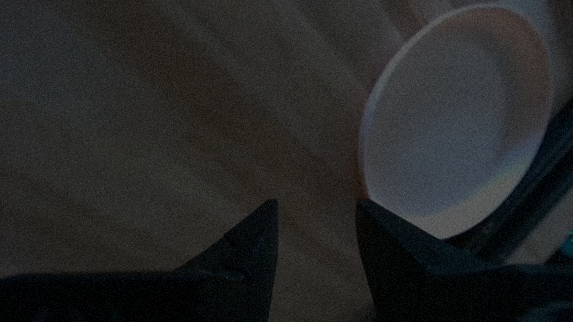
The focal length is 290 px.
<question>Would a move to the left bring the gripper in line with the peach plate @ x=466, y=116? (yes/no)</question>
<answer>No</answer>
